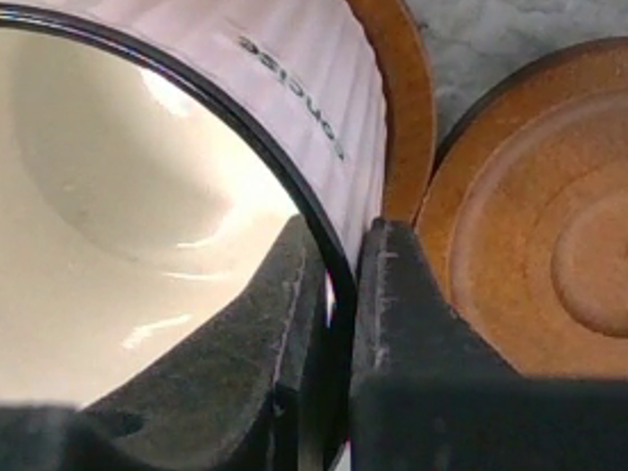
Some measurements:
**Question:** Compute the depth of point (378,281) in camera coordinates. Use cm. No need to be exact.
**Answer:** 11cm

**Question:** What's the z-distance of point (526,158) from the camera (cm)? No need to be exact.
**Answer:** 23cm

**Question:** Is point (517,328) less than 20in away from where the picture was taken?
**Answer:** yes

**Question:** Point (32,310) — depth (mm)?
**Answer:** 180mm

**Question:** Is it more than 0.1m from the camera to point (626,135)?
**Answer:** yes

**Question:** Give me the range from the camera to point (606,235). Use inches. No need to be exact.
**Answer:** 9in

